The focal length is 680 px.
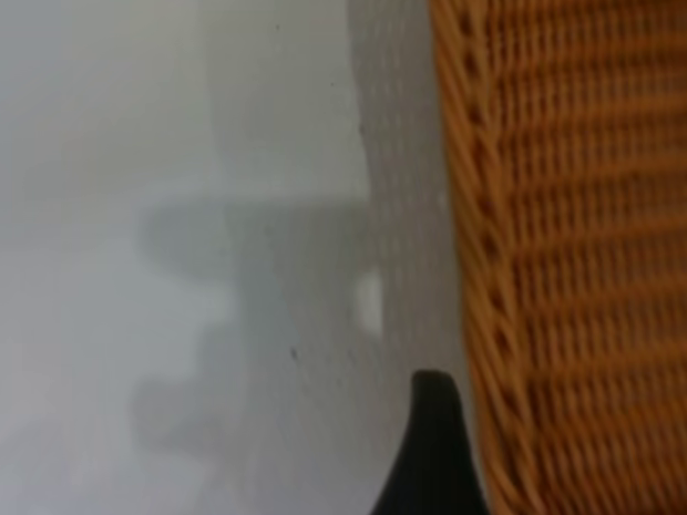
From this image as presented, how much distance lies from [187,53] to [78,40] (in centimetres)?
4.3

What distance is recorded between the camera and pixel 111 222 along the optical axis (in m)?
0.274

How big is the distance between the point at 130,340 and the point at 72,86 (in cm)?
10.4

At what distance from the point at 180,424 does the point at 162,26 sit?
162mm

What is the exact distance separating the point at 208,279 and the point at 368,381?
7.8cm

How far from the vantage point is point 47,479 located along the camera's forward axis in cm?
26.6

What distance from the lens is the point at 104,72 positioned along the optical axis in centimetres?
27.7

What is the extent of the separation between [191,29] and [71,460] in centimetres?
17.9

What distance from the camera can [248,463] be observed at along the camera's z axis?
27.5cm

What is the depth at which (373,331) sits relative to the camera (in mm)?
281

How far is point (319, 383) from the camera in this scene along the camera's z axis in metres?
0.279

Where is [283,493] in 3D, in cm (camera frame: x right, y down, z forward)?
(-2.4, 9.6, 27.5)

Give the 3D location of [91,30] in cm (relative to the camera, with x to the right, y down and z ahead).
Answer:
(-10.1, -9.1, 27.8)

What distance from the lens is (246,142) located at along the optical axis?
11.09 inches

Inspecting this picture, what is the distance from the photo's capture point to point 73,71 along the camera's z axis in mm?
276

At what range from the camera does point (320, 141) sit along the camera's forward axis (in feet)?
0.932

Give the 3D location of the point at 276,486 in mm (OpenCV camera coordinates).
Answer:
(-27, 93, 275)

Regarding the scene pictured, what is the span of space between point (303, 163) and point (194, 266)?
2.43 inches
